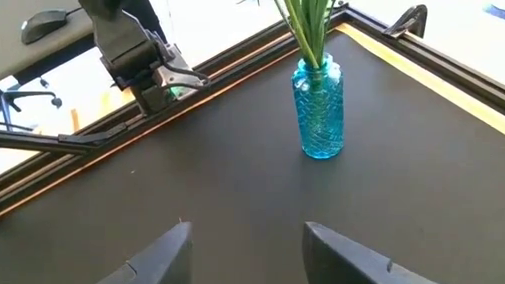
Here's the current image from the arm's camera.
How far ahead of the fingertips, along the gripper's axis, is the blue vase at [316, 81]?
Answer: 10.3 inches in the pointing direction.
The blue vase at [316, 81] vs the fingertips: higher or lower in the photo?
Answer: In the photo, the blue vase at [316, 81] appears higher than the fingertips.
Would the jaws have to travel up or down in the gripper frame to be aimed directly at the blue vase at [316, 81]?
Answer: You'd move up.
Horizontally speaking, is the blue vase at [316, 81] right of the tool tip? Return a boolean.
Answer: True
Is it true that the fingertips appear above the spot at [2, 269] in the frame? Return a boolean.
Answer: True.
